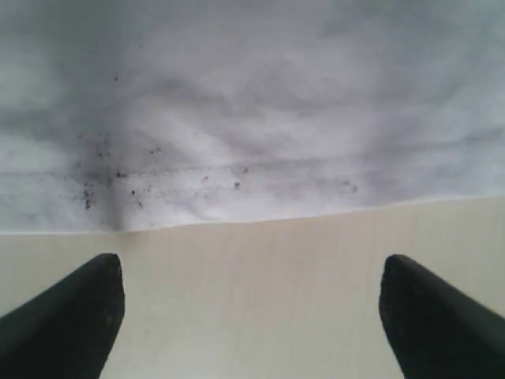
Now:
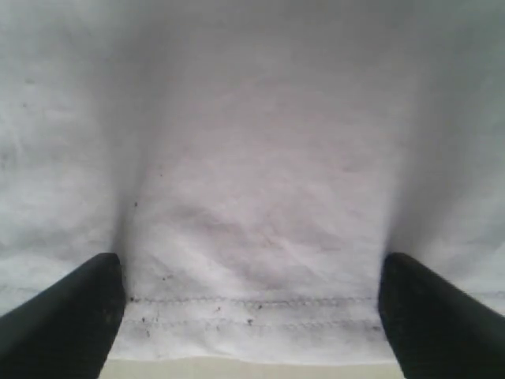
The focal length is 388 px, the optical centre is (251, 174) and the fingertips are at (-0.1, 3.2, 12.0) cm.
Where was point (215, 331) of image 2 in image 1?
[203, 199]
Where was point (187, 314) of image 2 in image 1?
[177, 183]
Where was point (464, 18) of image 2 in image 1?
out of view
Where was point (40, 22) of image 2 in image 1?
out of view
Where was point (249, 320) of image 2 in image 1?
[236, 184]
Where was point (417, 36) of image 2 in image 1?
out of view
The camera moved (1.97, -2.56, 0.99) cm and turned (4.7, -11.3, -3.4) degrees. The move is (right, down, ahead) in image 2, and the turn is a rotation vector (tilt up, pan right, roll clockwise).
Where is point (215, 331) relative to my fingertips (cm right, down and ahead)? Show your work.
Same point in image 1: (203, 199)
Lens distortion: small
Corrected for the turn = (203, 199) rotated by (-4.7, 11.3, 3.4) degrees = (277, 230)
Shift in y = 230 - 331 = -101 px
Pixels from centre = 230 - 174 = 56 px
Depth = (focal length * move down - pixels from centre * move ahead) / shift = (388 * (-2.56) - 56 * 0.99) / (-101) = (-993.28 - 55.44) / (-101) = -1048.72 / (-101) = 10.4 cm
Right of the camera = (x - centre x) * depth / focal length = (215 - 251) * 10.4 / 388 = -1.0 cm
Down from the camera = (y - centre y) * depth / focal length = (331 - 174) * 10.4 / 388 = 4.2 cm
From the fingertips = (right, down, depth) - fingertips = (-1.0, 4.2, 10.4) - (-0.1, 3.2, 12.0) = (-0.9, 1.0, -1.6) cm
Would the fingertips close on that exact spot? yes
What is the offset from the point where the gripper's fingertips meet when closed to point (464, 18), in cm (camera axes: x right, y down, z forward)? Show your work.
Same point in image 1: out of view, so can't triangulate
Depth by eye ~ 10.1 cm
Right of the camera = (x - centre x) * depth / focal length = (464 - 251) * 10.1 / 388 = 5.5 cm
Down from the camera = (y - centre y) * depth / focal length = (18 - 174) * 10.1 / 388 = -4.1 cm
From the fingertips = (right, down, depth) - fingertips = (5.5, -4.1, 10.1) - (-0.1, 3.2, 12.0) = (5.6, -7.3, -1.9) cm
Would the fingertips close on that exact spot? no
